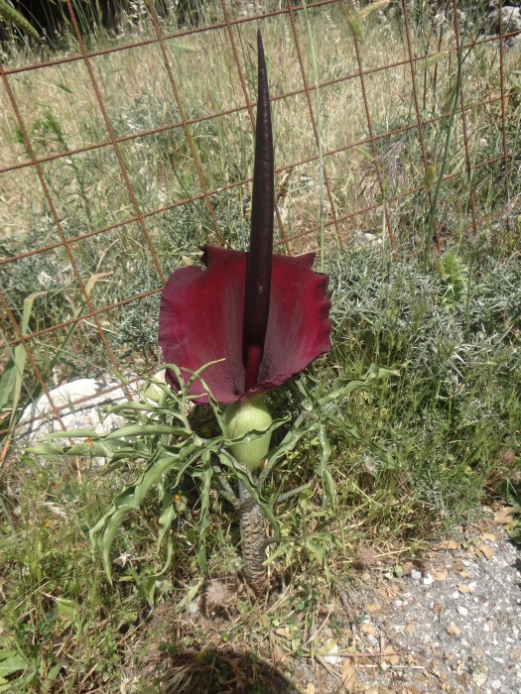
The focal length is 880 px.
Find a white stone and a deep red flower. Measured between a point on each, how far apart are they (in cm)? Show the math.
White stone: pixel (76, 408), depth: about 137.2 cm
Deep red flower: pixel (245, 300), depth: about 106.2 cm
Gap across the image: about 30.8 cm
Depth gap = 137.2 - 106.2 = 31.0 cm
Total distance = sqrt(gap across the image^2 + depth gap^2) = sqrt(30.8^2 + 31.0^2) = 43.7 cm
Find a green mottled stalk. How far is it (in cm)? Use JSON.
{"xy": [252, 461], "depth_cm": 109.3}
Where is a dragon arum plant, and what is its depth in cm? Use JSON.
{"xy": [230, 370], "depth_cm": 114.2}
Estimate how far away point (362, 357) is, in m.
1.343
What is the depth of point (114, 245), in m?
1.661
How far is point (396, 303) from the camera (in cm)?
136.3
